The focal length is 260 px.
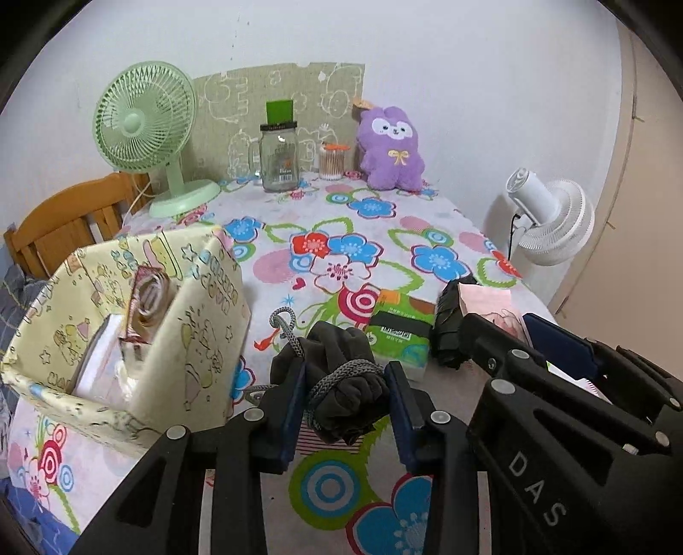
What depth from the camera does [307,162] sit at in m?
0.583

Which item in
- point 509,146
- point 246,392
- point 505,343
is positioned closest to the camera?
point 505,343

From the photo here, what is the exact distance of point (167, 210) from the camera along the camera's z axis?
1.384 feet

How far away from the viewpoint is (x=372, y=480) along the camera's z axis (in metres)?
0.142

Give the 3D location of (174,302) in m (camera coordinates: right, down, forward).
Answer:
(-0.087, 0.002, 0.115)

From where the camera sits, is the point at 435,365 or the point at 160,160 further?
the point at 160,160

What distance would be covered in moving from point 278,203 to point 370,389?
16.42 inches

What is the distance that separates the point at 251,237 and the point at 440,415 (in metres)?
0.344

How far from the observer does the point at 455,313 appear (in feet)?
0.699

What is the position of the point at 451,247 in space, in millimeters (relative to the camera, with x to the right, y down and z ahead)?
(155, -73, 351)

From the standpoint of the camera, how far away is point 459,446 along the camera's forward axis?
0.198 feet

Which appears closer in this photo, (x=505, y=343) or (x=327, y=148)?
(x=505, y=343)

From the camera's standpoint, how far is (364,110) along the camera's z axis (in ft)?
1.611

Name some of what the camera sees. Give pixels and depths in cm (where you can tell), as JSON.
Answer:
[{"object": "green tissue pack", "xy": [401, 337], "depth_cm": 19.9}, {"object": "green fan", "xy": [145, 127]}, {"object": "purple plush toy", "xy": [391, 149], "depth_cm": 46.7}, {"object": "yellow patterned box", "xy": [201, 333], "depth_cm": 13.2}]

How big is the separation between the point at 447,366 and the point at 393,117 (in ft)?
1.785

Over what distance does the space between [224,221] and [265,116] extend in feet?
1.020

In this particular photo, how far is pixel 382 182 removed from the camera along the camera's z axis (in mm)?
490

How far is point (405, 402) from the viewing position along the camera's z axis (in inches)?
3.40
